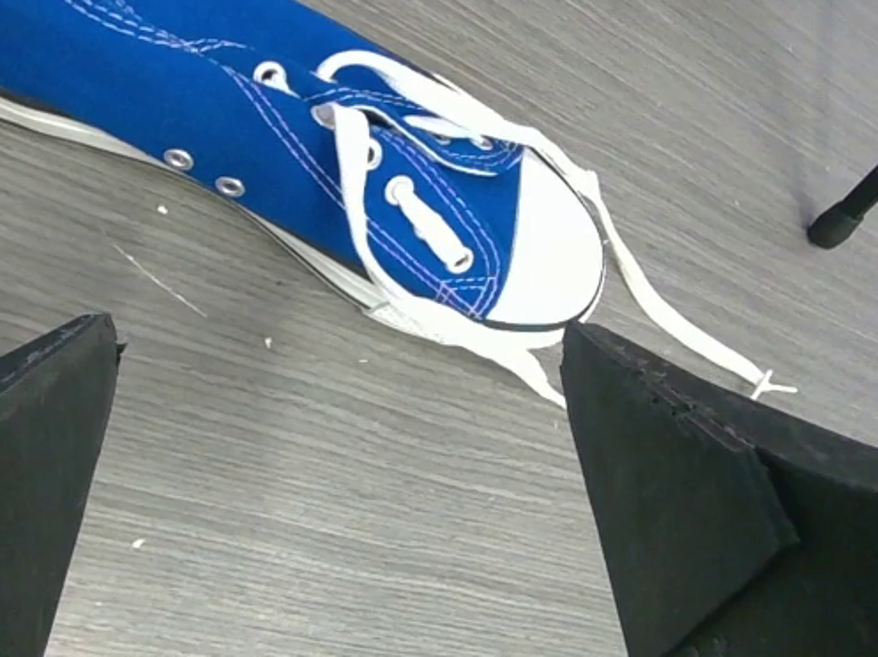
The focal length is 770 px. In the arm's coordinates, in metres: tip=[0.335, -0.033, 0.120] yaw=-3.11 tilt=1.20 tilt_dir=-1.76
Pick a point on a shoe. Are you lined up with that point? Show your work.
Shoe: pixel (196, 76)
Spot straight below the gripper: (175, 380)
Error right in the image ≈ -0.016 m (measured in the arm's xy plane; from this camera angle, the point appears right of the landing spot)
Error up in the image ≈ 0.073 m
Image right, in the arm's axes = (cos(yaw), sin(yaw)) = (cos(-3.11), sin(-3.11)) = (-1.000, -0.032)
Image up, in the arm's axes = (-sin(yaw), cos(yaw)) = (0.032, -1.000)
Move = error right × image right + error up × image up = -0.016 × (-1.000, -0.032) + 0.073 × (0.032, -1.000) = (0.018, -0.072) m
Goal = tip + move = (0.335, -0.033) + (0.018, -0.072) = (0.353, -0.105) m
Distance to move = √(0.018² + (-0.072)²) = 0.074 m
Lined up (within 0.02 m)? 0.074 ≥ 0.02, so no
